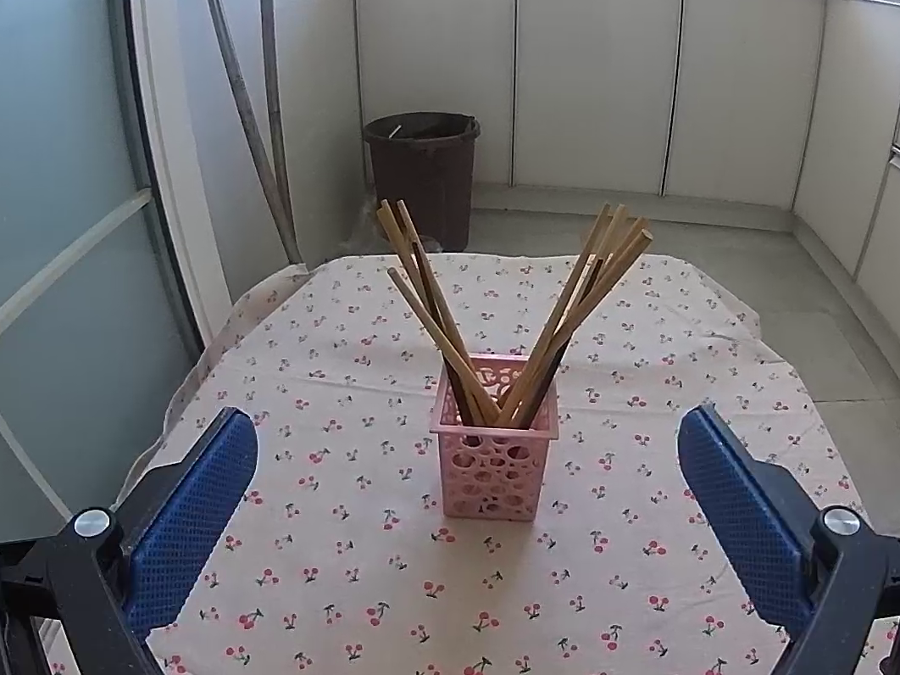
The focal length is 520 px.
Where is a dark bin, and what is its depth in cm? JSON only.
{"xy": [420, 153], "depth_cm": 105.6}
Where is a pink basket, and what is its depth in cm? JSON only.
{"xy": [491, 466], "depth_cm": 31.8}
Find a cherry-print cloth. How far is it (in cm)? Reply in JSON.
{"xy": [599, 639], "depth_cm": 26.2}
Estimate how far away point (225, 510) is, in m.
0.09
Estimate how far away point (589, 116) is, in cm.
124.6
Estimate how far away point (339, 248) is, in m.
1.17
